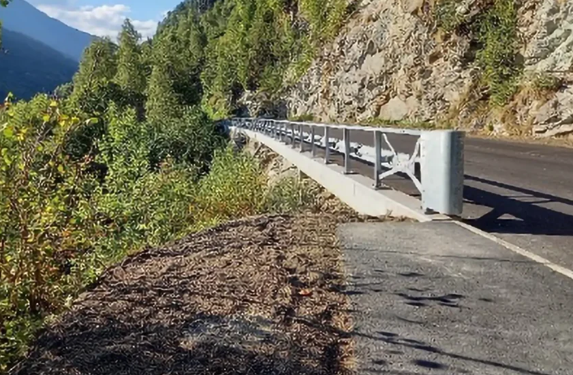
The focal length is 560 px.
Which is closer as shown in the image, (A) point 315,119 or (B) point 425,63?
(B) point 425,63

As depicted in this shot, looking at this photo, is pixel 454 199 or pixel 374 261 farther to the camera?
pixel 454 199

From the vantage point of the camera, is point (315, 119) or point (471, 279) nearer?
point (471, 279)

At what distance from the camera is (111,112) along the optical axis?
839 inches

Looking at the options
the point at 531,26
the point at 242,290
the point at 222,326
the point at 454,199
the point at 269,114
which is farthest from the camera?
the point at 269,114

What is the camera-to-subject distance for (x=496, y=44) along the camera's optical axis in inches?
906

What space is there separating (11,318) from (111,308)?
1.69 m

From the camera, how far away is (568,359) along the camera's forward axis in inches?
118

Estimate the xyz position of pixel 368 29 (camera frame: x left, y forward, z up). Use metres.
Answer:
(-5.53, 37.82, 10.61)

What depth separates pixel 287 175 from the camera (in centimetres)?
1446

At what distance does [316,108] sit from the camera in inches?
1746

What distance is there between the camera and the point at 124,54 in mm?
74973

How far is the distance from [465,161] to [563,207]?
591 centimetres

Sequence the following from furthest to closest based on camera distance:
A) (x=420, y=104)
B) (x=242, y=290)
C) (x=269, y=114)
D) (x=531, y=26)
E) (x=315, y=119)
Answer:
1. (x=269, y=114)
2. (x=315, y=119)
3. (x=420, y=104)
4. (x=531, y=26)
5. (x=242, y=290)

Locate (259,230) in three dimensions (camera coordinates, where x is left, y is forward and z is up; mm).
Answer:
(311, 6590, -502)

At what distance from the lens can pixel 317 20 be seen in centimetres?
4833

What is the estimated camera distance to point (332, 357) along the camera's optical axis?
310 cm

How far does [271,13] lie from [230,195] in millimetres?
59430

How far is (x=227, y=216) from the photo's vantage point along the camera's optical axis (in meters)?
10.4

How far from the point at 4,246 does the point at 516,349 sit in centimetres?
500

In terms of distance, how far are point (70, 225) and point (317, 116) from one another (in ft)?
126

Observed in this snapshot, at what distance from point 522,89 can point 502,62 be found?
234cm

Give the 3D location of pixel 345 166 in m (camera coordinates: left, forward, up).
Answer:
(-0.99, 9.56, 0.36)
